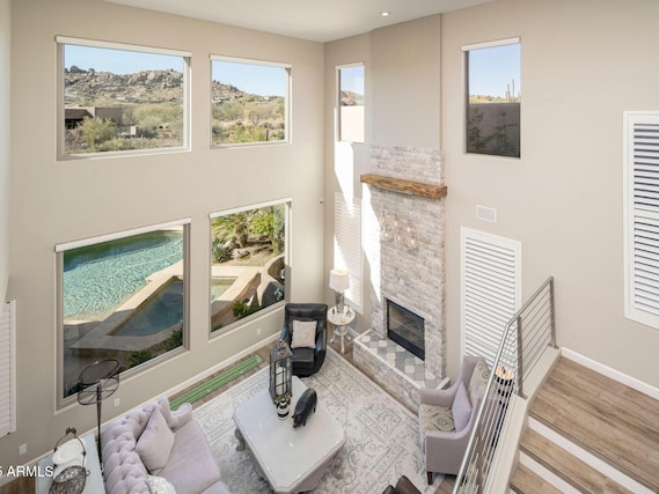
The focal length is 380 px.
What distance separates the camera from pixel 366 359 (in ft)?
24.8

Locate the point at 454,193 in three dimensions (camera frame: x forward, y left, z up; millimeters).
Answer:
(6202, -2079, 884)

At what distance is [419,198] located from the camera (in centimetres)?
668

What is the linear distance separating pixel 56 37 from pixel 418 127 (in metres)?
5.46

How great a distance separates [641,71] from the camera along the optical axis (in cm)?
399

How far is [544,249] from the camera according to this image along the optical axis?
16.6 feet

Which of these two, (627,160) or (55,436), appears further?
(55,436)

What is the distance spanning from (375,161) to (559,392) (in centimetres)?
498

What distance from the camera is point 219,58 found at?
6871 millimetres

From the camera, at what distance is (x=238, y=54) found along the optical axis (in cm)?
713

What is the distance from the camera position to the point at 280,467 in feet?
16.2

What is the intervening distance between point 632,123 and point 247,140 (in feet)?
20.4

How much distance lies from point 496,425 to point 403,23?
6.46 meters

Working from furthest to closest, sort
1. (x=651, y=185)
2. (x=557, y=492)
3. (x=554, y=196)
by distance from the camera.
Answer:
(x=554, y=196) → (x=651, y=185) → (x=557, y=492)

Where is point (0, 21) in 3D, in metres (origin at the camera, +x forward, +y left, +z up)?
(3.99, 3.38, 2.33)

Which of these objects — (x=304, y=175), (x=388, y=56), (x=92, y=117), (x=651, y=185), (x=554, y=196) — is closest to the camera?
(x=651, y=185)

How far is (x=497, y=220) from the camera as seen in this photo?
5.62 m

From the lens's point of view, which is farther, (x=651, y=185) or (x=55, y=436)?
(x=55, y=436)

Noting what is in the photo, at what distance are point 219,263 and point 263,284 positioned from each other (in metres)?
1.21

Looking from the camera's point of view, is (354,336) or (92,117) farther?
(354,336)

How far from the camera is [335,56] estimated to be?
824cm

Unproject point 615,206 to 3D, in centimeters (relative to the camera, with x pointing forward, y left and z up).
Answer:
(434, -336, 48)

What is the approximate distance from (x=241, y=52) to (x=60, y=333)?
18.6 feet
